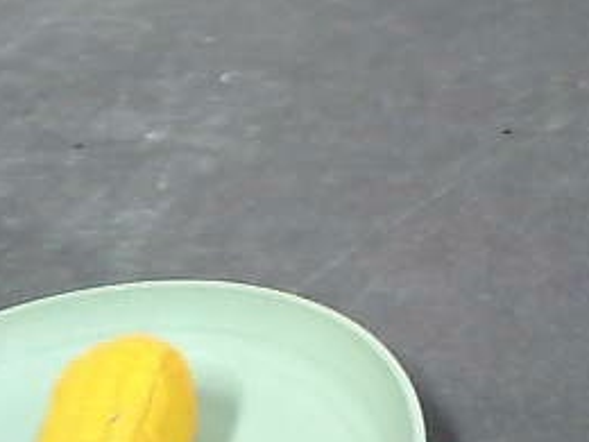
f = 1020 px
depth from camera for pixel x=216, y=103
601 mm

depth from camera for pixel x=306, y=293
408 mm

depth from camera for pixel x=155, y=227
476 mm

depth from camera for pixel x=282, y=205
479 mm

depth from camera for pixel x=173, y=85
636 mm

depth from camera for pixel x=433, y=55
622 mm

